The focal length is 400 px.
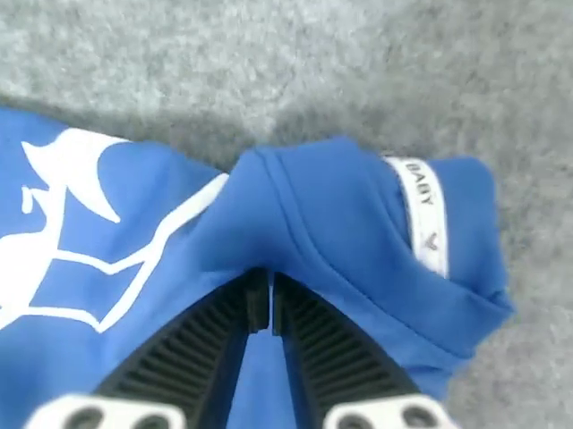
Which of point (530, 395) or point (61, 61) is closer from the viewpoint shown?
point (61, 61)

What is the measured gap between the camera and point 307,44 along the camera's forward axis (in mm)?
123

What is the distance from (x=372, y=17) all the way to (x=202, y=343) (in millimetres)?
104

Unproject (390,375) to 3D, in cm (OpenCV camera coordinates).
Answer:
(2.0, 3.4, 8.6)

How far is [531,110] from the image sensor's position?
12.9cm

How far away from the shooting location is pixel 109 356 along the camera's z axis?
131mm

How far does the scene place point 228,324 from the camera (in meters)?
0.103

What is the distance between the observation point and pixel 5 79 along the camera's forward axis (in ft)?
0.404

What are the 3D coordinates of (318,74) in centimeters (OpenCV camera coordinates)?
(0.7, -4.4, 12.5)

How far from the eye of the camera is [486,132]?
0.429 feet

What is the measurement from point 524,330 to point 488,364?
0.018 m

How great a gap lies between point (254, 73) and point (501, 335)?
12.6 cm

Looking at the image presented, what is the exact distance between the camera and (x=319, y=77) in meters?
0.125

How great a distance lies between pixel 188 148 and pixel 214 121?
1.2cm

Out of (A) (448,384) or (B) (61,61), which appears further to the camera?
(A) (448,384)

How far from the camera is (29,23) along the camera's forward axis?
0.392 feet

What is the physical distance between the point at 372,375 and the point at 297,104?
82mm

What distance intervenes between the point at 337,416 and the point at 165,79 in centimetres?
10.5

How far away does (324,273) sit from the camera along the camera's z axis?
115 millimetres

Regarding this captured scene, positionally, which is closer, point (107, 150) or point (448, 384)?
point (107, 150)

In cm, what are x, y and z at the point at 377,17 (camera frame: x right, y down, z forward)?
(2.4, -5.9, 12.1)
